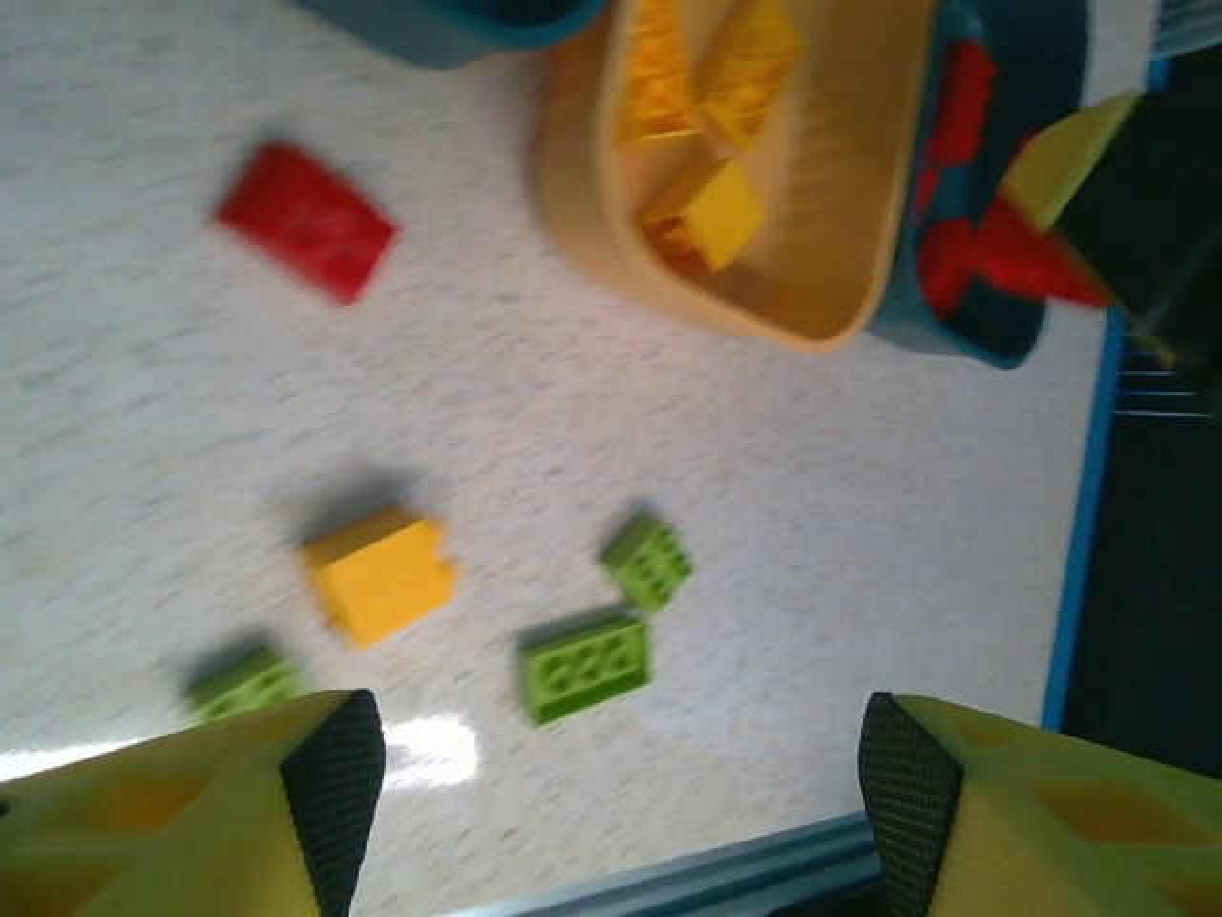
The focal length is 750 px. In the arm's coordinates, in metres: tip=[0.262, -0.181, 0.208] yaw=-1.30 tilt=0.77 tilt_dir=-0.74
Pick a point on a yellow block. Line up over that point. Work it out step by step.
Yellow block: at (379, 572)
Spot straight below the gripper: (250, 514)
Offset right in the image ~ 0.031 m
Offset up in the image ~ -0.018 m
Image right, in the arm's axes = (cos(yaw), sin(yaw)) = (cos(-1.30), sin(-1.30)) = (0.267, -0.964)
Image up, in the arm's axes = (-sin(yaw), cos(yaw)) = (0.964, 0.267)
Move = offset right * image right + offset up * image up = 0.031 * (0.267, -0.964) + (-0.018) * (0.964, 0.267) = (-0.009, -0.035) m
New position = tip + move = (0.262, -0.181) + (-0.009, -0.035) = (0.253, -0.216) m
Distance to move = sqrt((-0.009)**2 + (-0.035)**2) = 0.036 m
Lined up to begin with (within 0.02 m)? 0.036 >= 0.02, so no
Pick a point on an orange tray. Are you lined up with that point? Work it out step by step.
Orange tray: at (829, 161)
Spot straight below the gripper: (250, 514)
Offset right in the image ~ 0.261 m
Offset up in the image ~ 0.154 m
Image right, in the arm's axes = (cos(yaw), sin(yaw)) = (cos(-1.30), sin(-1.30)) = (0.267, -0.964)
Image up, in the arm's axes = (-sin(yaw), cos(yaw)) = (0.964, 0.267)
Move = offset right * image right + offset up * image up = 0.261 * (0.267, -0.964) + 0.154 * (0.964, 0.267) = (0.218, -0.210) m
New position = tip + move = (0.262, -0.181) + (0.218, -0.210) = (0.480, -0.391) m
Distance to move = sqrt(0.218**2 + (-0.210)**2) = 0.303 m
Lined up (within 0.02 m)? 0.303 >= 0.02, so no
